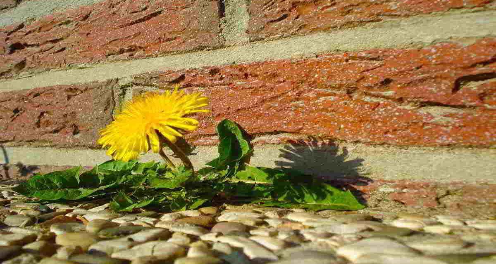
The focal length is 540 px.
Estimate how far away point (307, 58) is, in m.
0.247
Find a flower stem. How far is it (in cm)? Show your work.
Position in the image: (178, 153)
Edge pixels: (160, 135), (194, 174)
Size in the image = √((194 - 160)² + (174 - 135)²) = 52 px
True size ≈ 2.2 cm
Distance = focal length × true size / size in the image = 540 × 2.2 / 52 = 22.8 cm
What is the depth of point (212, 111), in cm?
26.6
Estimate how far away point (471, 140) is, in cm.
22.1
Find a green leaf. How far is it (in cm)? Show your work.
Position in the image: (317, 196)
Edge pixels: (274, 190), (363, 206)
Size in the image = √((363 - 274)² + (206 - 190)²) = 90 px
True size ≈ 3.8 cm
Distance = focal length × true size / size in the image = 540 × 3.8 / 90 = 22.8 cm
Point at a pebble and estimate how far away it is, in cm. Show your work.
Position in the image: (374, 248)
Edge pixels: (335, 251), (415, 250)
Size in the image = √((415 - 335)² + (251 - 250)²) = 80 px
True size ≈ 2.5 cm
Distance = focal length × true size / size in the image = 540 × 2.5 / 80 = 16.9 cm
